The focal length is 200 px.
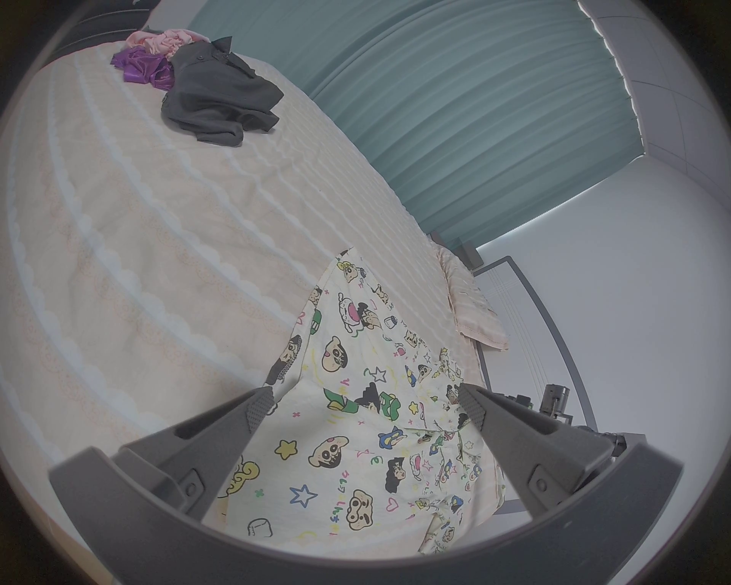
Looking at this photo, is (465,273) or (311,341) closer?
(311,341)

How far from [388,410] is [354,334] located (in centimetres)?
12.8

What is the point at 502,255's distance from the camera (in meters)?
1.326

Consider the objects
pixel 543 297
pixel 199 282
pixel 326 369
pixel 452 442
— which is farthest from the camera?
pixel 543 297

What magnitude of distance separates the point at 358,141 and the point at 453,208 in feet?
2.884

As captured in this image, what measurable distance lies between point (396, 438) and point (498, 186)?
1713mm

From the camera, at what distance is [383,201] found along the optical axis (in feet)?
2.625

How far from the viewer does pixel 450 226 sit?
1540mm

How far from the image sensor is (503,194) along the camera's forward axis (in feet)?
4.075

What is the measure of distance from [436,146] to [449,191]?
1.141ft

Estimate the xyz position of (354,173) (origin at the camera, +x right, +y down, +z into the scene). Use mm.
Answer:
(-35, -443, 670)

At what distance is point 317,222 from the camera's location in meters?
0.343

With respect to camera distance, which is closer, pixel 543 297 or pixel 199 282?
pixel 199 282

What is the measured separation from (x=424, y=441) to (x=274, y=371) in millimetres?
295

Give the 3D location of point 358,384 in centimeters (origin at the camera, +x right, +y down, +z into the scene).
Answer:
(-0.7, 12.2, 24.7)

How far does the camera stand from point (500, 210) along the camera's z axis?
53.00 inches

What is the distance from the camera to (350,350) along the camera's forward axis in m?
0.268

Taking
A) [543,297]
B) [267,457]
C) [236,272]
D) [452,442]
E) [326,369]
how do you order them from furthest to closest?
1. [543,297]
2. [452,442]
3. [326,369]
4. [236,272]
5. [267,457]

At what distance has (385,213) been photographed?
0.735 metres

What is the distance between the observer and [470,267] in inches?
56.98

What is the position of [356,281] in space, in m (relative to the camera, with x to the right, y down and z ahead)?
(-0.014, -0.019, 0.347)

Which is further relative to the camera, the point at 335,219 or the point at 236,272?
the point at 335,219

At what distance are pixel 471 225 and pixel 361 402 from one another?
1712 millimetres
